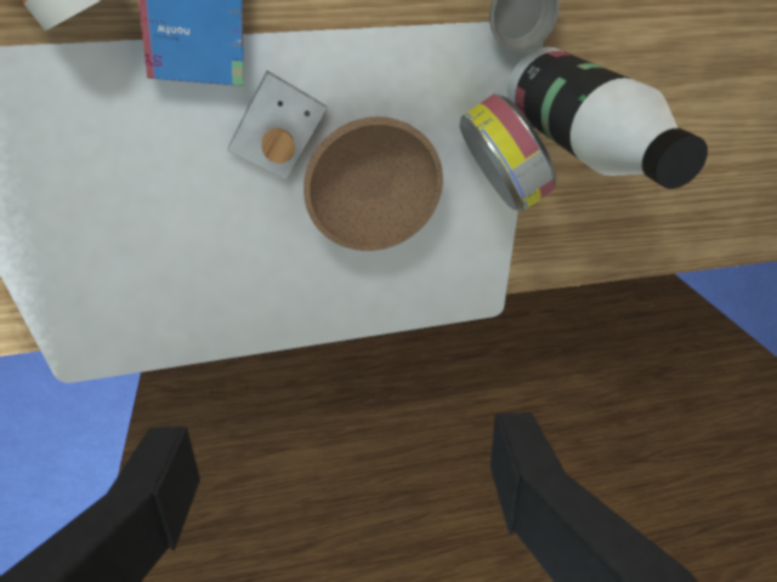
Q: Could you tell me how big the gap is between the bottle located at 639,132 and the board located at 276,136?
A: around 143 mm
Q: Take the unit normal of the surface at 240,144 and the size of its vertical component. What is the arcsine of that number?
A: around 89°
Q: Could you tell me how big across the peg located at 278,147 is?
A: around 24 mm
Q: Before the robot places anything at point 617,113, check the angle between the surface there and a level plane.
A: around 66°
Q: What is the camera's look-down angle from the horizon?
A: around 53°
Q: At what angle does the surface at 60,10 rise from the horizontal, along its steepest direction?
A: around 11°
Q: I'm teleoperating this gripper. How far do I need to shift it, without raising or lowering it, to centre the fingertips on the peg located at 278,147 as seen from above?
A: around 15 mm
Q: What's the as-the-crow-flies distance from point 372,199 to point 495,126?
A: around 122 mm
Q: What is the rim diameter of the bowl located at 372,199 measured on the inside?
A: around 99 mm
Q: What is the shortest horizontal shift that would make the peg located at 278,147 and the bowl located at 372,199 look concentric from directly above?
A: around 75 mm
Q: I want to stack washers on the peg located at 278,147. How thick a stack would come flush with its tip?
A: around 8 mm
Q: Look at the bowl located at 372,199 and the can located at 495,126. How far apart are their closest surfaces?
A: around 25 mm
